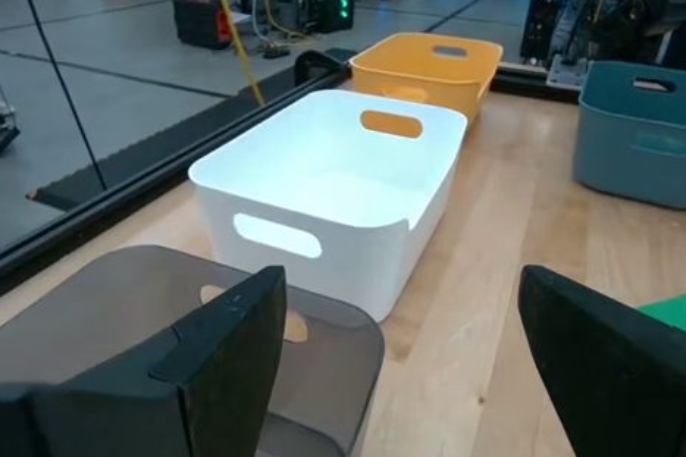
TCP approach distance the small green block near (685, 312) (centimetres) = 14.7
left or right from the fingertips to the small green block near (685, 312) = right
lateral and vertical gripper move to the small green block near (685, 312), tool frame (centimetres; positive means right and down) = 18.3, 9.5
